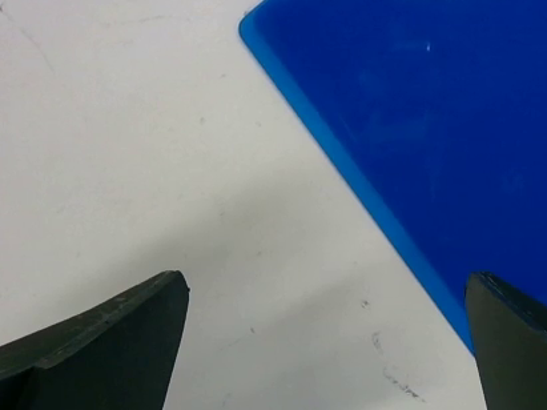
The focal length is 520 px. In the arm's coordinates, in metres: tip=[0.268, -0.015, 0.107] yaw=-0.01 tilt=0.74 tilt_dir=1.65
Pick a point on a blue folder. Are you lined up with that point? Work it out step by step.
Blue folder: at (537, 97)
Spot straight below the gripper: (350, 226)
Offset right in the image ≈ 0.085 m
Offset up in the image ≈ 0.059 m
Image right, in the arm's axes = (cos(yaw), sin(yaw)) = (cos(-0.01), sin(-0.01)) = (1.000, -0.010)
Image up, in the arm's axes = (-sin(yaw), cos(yaw)) = (0.010, 1.000)
Move = offset right × image right + offset up × image up = 0.085 × (1.000, -0.010) + 0.059 × (0.010, 1.000) = (0.086, 0.058) m
New position = tip + move = (0.268, -0.015) + (0.086, 0.058) = (0.354, 0.043) m
Distance to move = √(0.086² + 0.058²) = 0.104 m
Lined up (within 0.02 m)? 0.104 ≥ 0.02, so no
